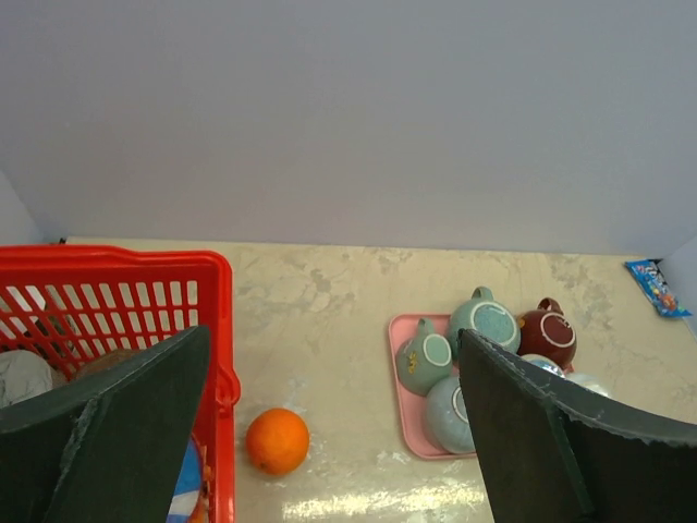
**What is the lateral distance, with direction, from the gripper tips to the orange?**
left: 79 millimeters

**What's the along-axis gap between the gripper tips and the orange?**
99 millimeters

